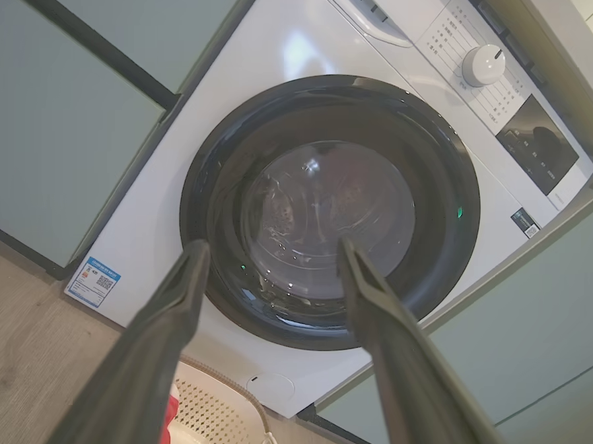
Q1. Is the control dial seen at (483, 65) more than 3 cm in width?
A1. yes

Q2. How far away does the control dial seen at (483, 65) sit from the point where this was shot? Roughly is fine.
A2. 44 cm

